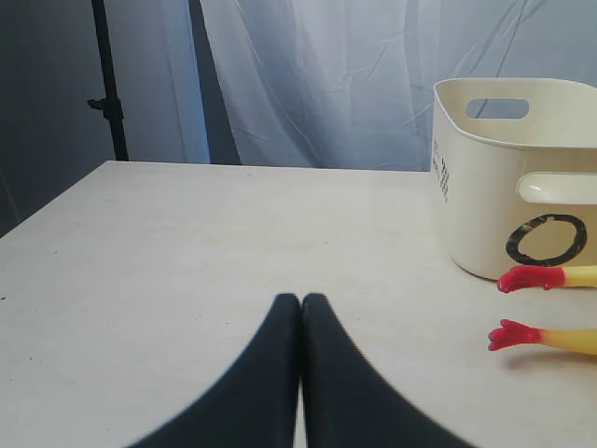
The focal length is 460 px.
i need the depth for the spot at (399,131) 83.1 cm.
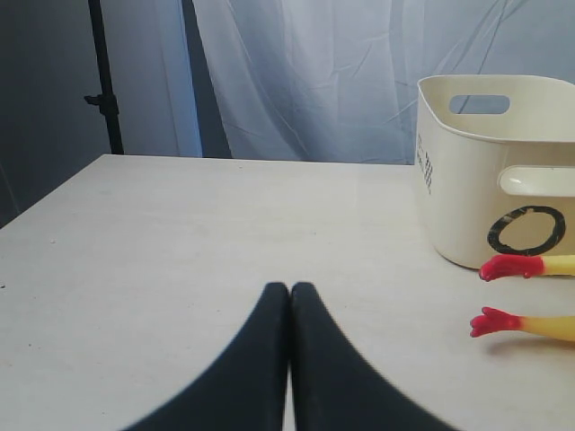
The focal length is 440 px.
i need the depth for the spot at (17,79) 104.0 cm.
